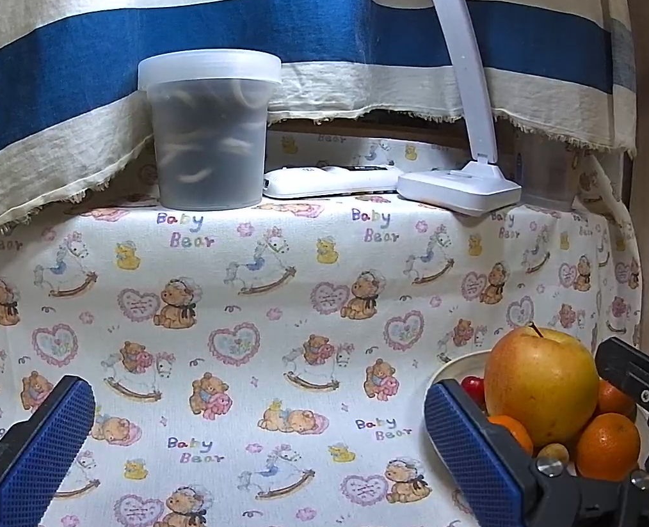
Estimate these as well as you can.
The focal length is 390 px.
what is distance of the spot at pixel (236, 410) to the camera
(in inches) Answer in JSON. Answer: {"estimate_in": 10.4}
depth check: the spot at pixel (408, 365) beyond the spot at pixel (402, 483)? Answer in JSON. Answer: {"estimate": true}
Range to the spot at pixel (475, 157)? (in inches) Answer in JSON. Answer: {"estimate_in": 14.9}
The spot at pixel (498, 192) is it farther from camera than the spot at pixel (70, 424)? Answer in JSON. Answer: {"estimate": true}
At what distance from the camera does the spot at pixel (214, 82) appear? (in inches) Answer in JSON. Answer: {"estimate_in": 8.7}
